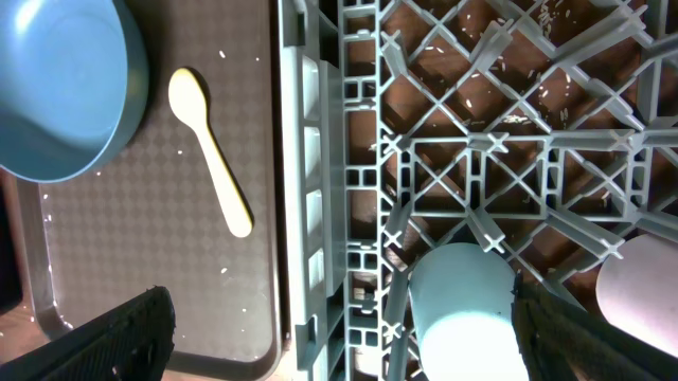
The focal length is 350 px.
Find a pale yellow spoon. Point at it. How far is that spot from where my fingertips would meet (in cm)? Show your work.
Where the fingertips would meet: pixel (335, 315), depth ≈ 9.5 cm
Pale yellow spoon: pixel (186, 96), depth ≈ 30.5 cm
Ahead = object depth - fingertip depth = 30.5 - 9.5 = 21.0 cm
Right of the fingertips ≈ -13.2 cm
Down from the fingertips ≈ -11.7 cm
Straight-line distance = sqrt(ahead^2 + right^2 + down^2) = sqrt(21.0^2 + (-13.2)^2 + (-11.7)^2) = 27.4 cm
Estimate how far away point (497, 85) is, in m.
0.236
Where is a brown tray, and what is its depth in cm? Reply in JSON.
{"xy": [125, 231], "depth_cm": 34.8}
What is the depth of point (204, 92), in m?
0.304
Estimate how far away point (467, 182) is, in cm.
24.8
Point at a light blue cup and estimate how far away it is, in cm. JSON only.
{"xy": [74, 65], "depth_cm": 33.3}
